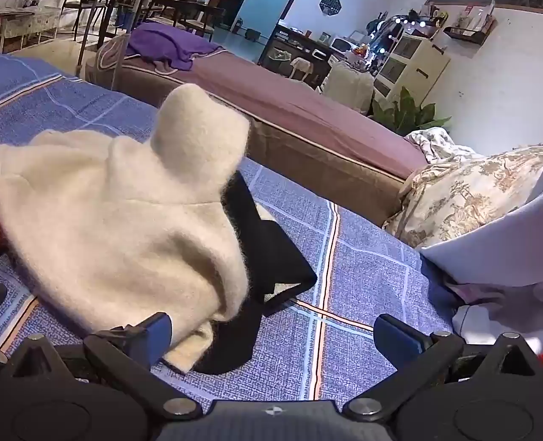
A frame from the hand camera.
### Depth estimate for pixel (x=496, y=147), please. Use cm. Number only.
138.0

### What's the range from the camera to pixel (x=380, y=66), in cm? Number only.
280.8

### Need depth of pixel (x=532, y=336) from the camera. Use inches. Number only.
16.5

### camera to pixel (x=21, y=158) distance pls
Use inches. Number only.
9.4

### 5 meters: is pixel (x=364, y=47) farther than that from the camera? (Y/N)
N

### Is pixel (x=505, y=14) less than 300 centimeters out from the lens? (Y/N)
Y

